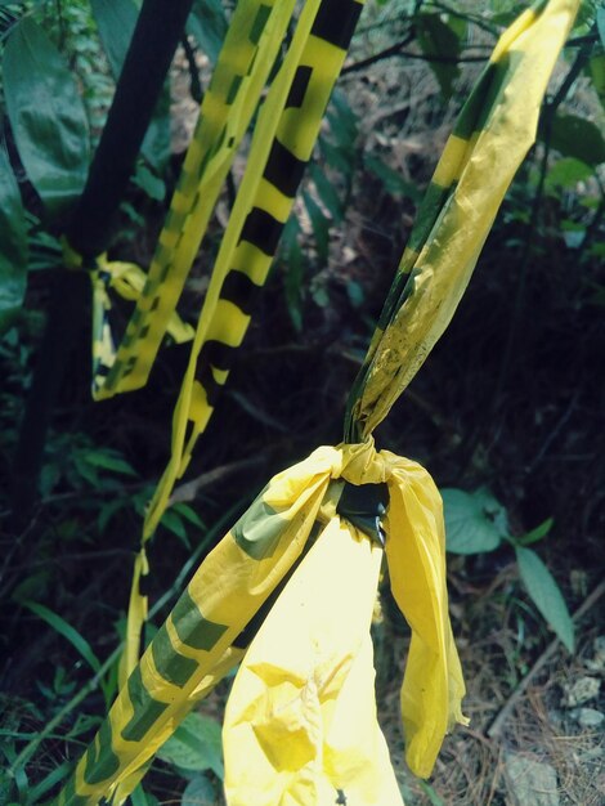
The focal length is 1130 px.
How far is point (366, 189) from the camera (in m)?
1.237
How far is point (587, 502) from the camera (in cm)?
107.4
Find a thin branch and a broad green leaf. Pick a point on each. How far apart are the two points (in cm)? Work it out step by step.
Thin branch: at (210, 479), depth ≈ 103.7 cm
Broad green leaf: at (546, 594), depth ≈ 95.3 cm
Gap in the image plane ≈ 30.5 cm
Depth gap = 103.7 − 95.3 = 8.4 cm
Distance = √(gap in the image plane² + depth gap²) = √(30.5² + 8.4²) = 31.6 cm
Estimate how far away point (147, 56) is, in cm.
76.1
